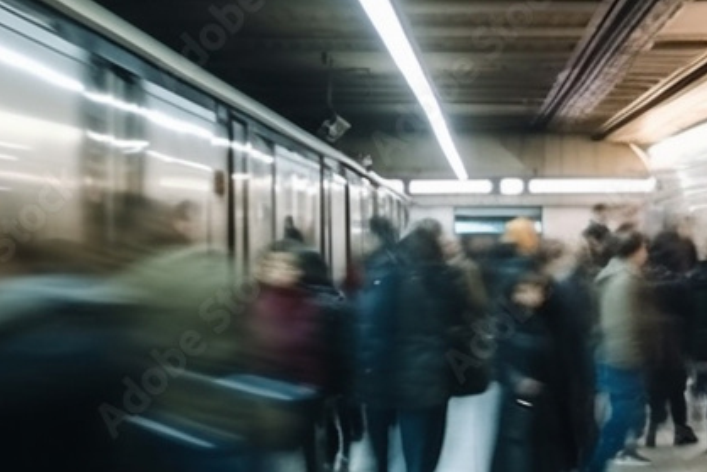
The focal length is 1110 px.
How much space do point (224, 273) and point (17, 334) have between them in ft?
3.23

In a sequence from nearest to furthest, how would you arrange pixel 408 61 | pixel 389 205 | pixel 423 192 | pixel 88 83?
pixel 88 83 < pixel 408 61 < pixel 389 205 < pixel 423 192

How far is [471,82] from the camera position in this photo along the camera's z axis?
17403 mm

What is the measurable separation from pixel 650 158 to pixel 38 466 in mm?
25941

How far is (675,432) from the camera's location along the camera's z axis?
9.83 m

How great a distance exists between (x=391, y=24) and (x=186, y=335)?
306 inches

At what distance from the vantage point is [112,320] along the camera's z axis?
2436 millimetres

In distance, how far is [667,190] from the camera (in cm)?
2404

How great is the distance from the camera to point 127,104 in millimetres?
5623

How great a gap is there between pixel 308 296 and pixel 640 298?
2.23m

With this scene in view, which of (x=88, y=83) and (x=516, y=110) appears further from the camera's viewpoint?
(x=516, y=110)

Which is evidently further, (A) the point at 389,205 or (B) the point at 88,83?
(A) the point at 389,205

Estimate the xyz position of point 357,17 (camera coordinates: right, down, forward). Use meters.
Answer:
(0.05, -2.39, 12.53)

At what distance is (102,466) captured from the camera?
2.40 metres

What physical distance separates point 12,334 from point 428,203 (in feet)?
81.8

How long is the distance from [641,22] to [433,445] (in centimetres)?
631

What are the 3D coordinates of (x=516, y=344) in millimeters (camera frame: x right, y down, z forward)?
(851, 567, 5750)

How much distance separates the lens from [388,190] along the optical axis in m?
20.5

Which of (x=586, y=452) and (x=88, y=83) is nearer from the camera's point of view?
(x=88, y=83)

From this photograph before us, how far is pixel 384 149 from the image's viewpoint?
25.2 metres

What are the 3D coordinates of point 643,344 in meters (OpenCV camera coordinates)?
(1.89, 0.71, 7.18)

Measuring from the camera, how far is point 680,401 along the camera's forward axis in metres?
9.70

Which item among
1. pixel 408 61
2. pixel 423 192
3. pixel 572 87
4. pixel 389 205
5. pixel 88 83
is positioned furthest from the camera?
pixel 423 192
